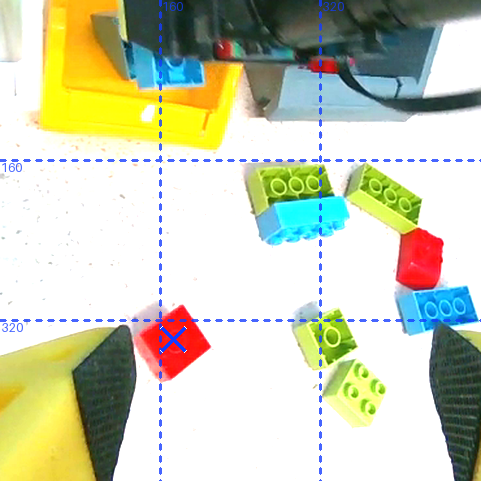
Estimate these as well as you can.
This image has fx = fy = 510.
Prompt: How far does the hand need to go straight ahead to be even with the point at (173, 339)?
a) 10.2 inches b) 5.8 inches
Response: b) 5.8 inches

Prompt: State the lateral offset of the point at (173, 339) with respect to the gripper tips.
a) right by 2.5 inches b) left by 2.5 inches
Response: b) left by 2.5 inches

